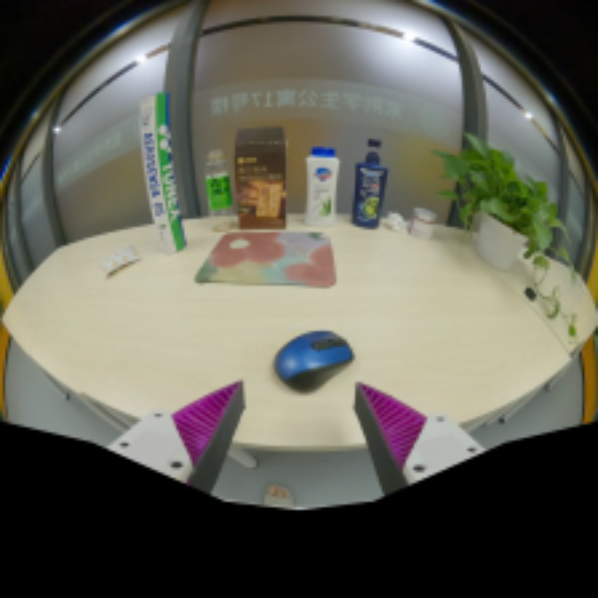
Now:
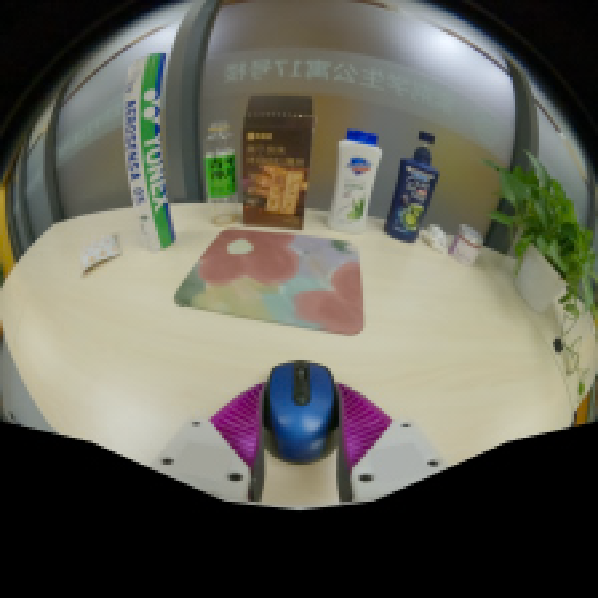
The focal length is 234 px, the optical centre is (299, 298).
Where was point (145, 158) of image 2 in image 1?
[163, 180]
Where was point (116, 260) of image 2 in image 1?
[136, 264]
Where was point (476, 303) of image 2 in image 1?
[432, 263]
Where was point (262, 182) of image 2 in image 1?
[252, 195]
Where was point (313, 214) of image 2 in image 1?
[293, 217]
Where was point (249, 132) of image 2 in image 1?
[239, 157]
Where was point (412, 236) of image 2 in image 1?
[374, 223]
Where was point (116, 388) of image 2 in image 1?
[153, 341]
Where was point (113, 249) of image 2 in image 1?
[133, 255]
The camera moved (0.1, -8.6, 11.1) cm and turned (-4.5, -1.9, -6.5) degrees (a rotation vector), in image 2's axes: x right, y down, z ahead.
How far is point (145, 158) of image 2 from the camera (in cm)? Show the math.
Match in image 1: (163, 180)
Lens distortion: too large to triangulate
Depth ~ 24.8 cm
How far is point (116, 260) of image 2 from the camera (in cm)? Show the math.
Match in image 1: (136, 264)
Lens distortion: too large to triangulate
Depth ~ 34.6 cm
